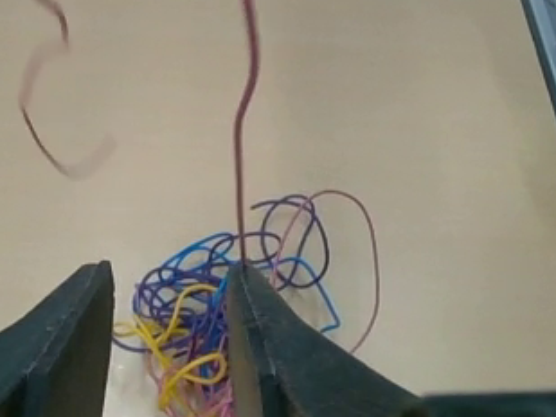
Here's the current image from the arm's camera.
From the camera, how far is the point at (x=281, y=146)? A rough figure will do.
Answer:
417 mm
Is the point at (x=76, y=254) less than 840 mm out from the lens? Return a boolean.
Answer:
true
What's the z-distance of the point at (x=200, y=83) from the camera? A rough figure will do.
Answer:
440 mm
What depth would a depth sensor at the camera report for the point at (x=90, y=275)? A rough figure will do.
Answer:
132 mm
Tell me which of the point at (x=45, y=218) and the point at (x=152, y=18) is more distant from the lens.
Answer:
the point at (x=152, y=18)
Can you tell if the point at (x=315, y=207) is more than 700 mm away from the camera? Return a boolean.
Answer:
false
